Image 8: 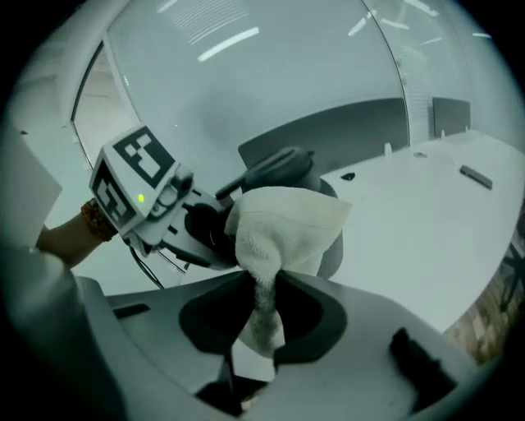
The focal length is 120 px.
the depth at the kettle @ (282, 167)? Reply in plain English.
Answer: Roughly 13.6 cm.
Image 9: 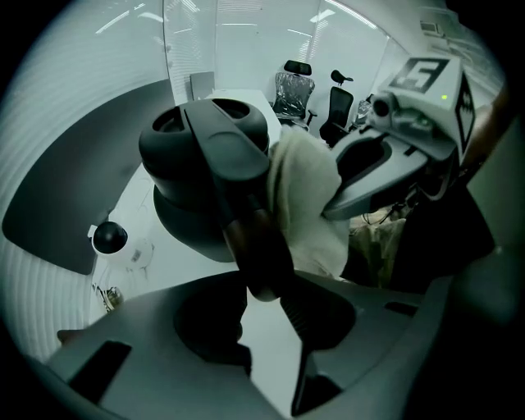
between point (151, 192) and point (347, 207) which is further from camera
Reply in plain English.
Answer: Point (151, 192), it's more distant.
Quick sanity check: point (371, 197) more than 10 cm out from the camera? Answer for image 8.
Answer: yep
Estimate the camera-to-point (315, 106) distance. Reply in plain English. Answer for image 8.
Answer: 38.8 cm or so.
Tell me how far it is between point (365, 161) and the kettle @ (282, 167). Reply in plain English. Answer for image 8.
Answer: About 55.5 cm.
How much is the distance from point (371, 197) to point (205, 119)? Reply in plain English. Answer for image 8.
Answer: About 66.2 cm.
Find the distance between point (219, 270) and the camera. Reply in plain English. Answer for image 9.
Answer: Roughly 20.6 cm from the viewpoint.
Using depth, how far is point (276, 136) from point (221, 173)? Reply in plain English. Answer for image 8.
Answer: Just about 30.6 cm.
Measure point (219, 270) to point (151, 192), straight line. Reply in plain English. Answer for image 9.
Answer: Roughly 29.0 cm in a straight line.
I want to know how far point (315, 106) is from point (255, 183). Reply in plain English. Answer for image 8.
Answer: Best guess: 49.8 cm.
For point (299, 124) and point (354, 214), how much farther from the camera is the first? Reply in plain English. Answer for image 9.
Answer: It's 124.2 cm deeper.
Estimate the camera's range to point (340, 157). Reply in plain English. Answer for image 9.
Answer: Around 11.6 cm.
